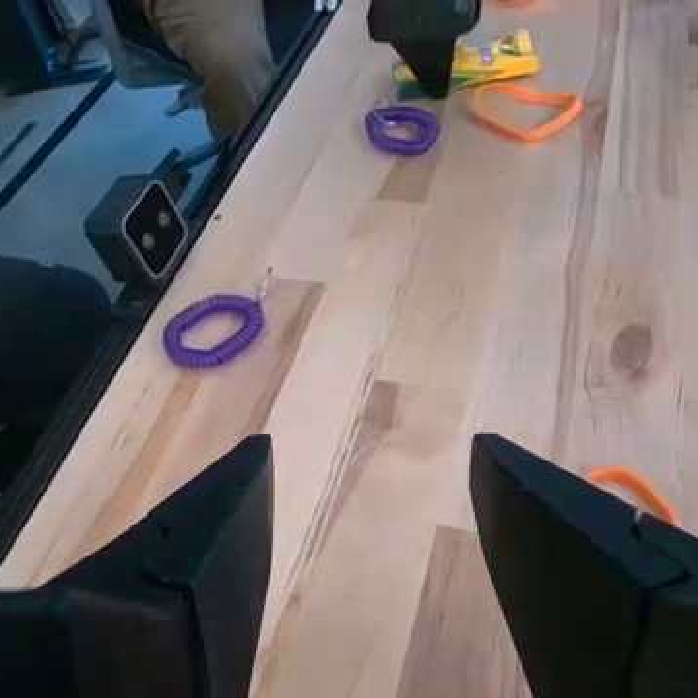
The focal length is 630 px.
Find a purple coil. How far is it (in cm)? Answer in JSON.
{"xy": [231, 303], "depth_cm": 34.2}
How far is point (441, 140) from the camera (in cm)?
40.1
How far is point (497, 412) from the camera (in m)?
0.276
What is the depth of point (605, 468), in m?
0.249
